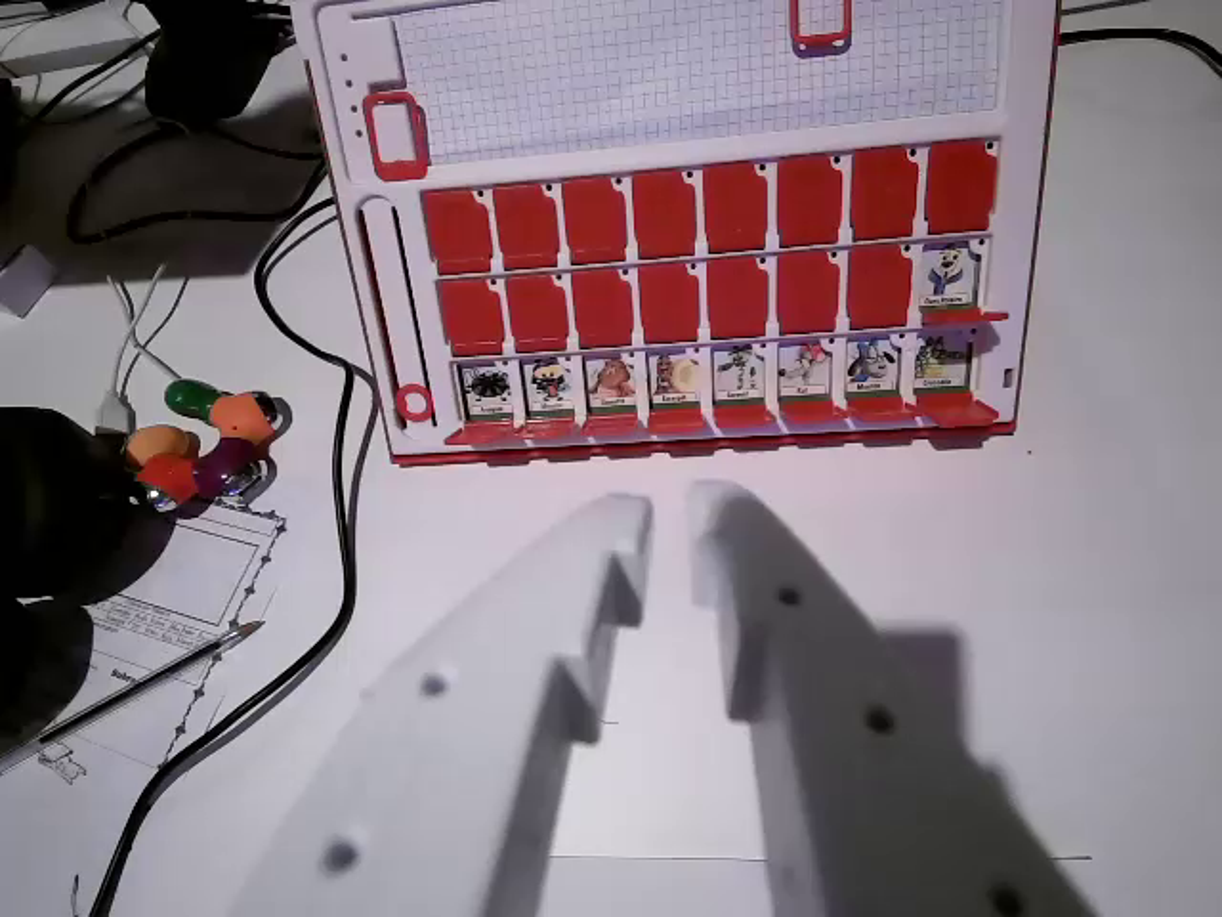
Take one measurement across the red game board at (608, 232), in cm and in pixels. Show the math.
Actual size ≈ 30.2 cm
Endpoints: (346, 232), (1035, 232)
Size in the image = 1035 - 346 = 689 px
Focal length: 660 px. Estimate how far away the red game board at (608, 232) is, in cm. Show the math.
Depth = focal length × actual size / size in the image = 660 × 30.2 / 689 = 28.9 cm
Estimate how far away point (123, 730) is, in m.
0.301
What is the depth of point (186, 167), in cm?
46.5
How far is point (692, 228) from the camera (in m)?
0.293
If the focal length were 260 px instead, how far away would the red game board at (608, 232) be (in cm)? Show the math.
Depth = focal length × actual size / size in the image = 260 × 30.2 / 689 = 11.4 cm
